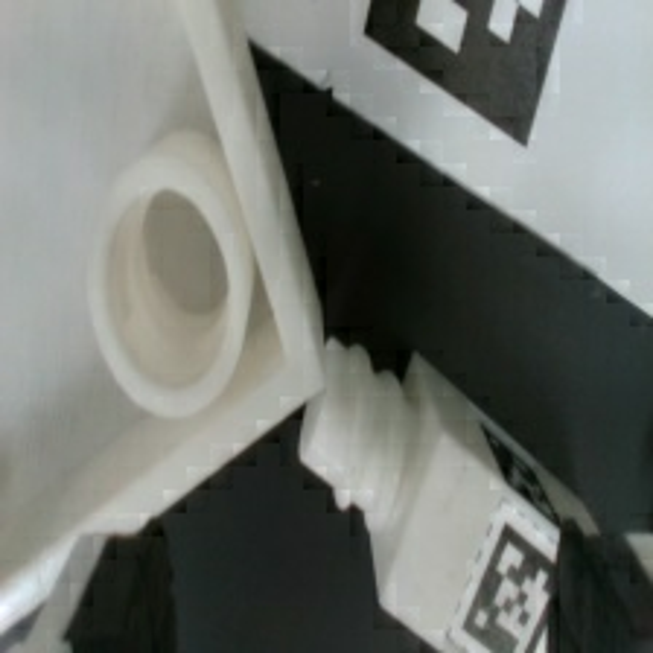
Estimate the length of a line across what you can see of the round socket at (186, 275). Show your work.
Physical span ≈ 3.4 cm
Edge pixels: (88, 275), (252, 275)
Apparent span = 252 - 88 = 164 px
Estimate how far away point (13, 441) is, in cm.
13.6
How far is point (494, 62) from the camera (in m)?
0.123
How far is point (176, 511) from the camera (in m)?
0.143
